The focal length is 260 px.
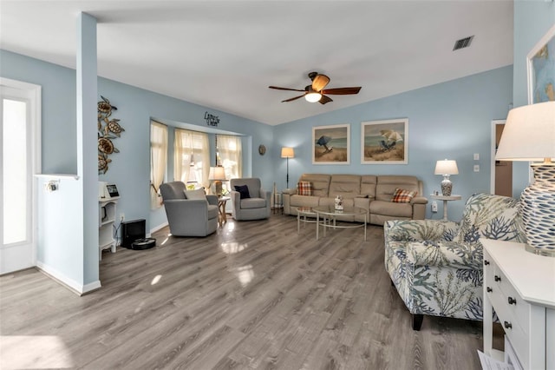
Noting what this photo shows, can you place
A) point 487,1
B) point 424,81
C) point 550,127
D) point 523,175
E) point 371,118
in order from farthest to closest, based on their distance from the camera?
point 371,118, point 424,81, point 487,1, point 523,175, point 550,127

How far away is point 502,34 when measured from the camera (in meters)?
3.41

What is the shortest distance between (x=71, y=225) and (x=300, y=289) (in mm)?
2274

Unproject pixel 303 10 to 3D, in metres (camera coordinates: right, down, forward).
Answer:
(0.25, -1.65, 2.43)

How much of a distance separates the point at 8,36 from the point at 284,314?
364cm

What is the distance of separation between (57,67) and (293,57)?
288cm

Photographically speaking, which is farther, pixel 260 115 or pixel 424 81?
pixel 260 115

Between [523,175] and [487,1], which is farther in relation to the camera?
[487,1]

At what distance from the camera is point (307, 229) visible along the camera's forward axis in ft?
15.7

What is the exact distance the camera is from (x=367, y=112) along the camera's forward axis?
5914 millimetres

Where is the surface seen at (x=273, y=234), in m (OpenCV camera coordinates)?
(-0.07, 0.86, 4.48)

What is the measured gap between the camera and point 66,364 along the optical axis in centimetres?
149

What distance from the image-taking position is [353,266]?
301cm

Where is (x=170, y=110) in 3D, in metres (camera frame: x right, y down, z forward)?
(-1.89, -1.31, 4.51)

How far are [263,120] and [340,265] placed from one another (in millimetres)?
4657

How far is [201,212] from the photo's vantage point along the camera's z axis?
4160mm

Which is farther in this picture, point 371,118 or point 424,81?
point 371,118

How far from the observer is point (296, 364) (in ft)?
4.91

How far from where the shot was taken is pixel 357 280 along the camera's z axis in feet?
8.58

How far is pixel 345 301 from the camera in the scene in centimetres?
221

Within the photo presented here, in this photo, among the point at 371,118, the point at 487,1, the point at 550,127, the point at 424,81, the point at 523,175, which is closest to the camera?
the point at 550,127

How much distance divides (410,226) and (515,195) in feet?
2.73

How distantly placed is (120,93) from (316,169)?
4.56m
